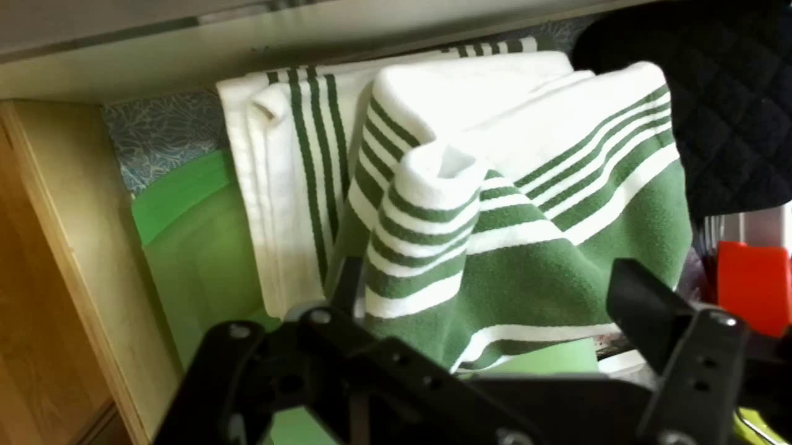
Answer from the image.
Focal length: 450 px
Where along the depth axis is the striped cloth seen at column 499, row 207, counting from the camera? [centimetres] Approx. 26.2 cm
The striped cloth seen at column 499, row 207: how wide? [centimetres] Approx. 22.8 cm
